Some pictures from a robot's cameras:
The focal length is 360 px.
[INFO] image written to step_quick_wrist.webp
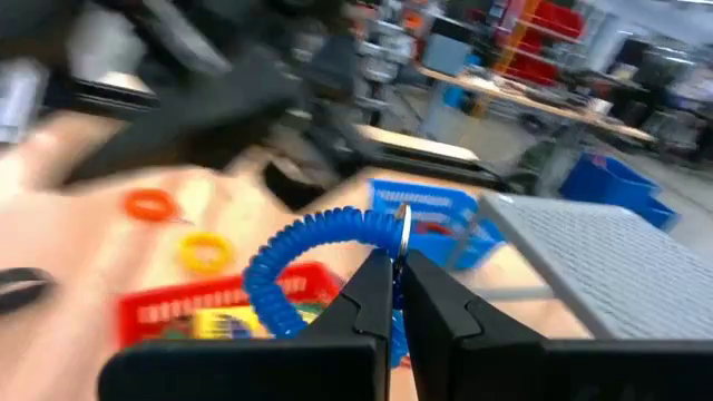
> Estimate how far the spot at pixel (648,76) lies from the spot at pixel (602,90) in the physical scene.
It comes to 1.54 m.
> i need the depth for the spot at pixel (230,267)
Depth: 0.35 m.
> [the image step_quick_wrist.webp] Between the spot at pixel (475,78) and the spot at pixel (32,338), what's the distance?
Close to 2.33 m.
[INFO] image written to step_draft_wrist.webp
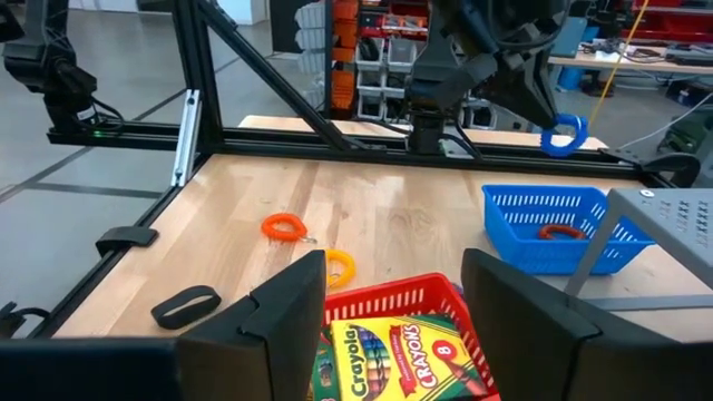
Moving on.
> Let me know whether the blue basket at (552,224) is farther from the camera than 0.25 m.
yes
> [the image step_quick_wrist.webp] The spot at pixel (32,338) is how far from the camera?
0.25 m from the camera.
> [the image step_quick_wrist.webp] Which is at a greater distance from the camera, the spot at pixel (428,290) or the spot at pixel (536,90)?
I think the spot at pixel (536,90).
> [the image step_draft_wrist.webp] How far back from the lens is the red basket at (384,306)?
It's 0.30 m away.
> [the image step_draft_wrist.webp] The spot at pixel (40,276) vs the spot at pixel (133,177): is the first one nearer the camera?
yes
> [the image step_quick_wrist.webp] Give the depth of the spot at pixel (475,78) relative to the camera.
2.20 m.
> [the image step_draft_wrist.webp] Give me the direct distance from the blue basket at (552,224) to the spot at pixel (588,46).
Around 2.11 m, point to point.
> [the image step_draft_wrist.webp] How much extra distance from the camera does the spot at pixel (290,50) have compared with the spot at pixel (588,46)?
Roughly 1.66 m farther from the camera.
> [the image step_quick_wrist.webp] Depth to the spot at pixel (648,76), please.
I'd say 3.74 m.
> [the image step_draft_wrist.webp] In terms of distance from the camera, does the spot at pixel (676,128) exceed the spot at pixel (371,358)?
yes
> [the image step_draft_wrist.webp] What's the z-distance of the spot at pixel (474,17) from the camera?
Roughly 0.33 m.
